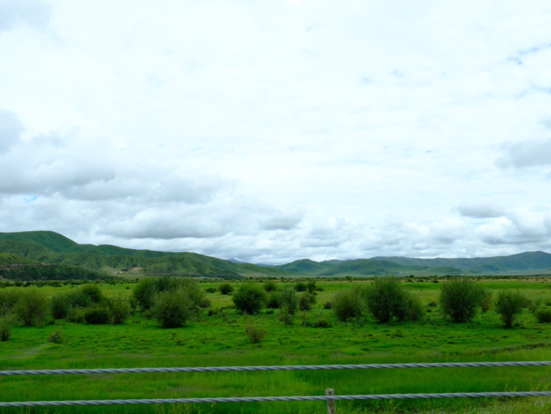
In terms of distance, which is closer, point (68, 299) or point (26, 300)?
point (26, 300)

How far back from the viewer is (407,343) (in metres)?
27.5

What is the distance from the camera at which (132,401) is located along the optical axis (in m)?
5.84

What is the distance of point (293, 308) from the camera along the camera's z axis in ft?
149

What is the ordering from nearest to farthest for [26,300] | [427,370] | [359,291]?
[427,370] → [26,300] → [359,291]

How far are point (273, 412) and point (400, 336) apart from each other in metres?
21.4

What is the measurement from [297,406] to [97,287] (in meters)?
43.9

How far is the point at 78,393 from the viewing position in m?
13.3

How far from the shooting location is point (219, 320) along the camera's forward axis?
40636 mm

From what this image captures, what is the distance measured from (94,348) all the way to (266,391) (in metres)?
15.4

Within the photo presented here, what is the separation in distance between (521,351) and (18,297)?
42.7m

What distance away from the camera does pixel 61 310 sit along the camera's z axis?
4208 centimetres

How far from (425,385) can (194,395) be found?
7.05 m

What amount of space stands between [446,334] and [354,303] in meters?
10.3

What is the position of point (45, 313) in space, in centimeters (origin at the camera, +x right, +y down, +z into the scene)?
(-1898, 880, 3803)

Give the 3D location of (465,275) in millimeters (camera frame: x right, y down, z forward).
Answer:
(16084, 5788, 39949)

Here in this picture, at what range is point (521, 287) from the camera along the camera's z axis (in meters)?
80.3

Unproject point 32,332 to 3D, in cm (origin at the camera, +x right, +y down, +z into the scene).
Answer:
(-1712, 888, 3257)

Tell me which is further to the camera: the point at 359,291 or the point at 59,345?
the point at 359,291

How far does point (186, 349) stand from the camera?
2518cm

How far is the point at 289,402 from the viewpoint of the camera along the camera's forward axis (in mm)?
11401

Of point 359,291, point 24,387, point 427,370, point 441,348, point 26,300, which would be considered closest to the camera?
point 24,387

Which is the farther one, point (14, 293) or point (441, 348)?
point (14, 293)
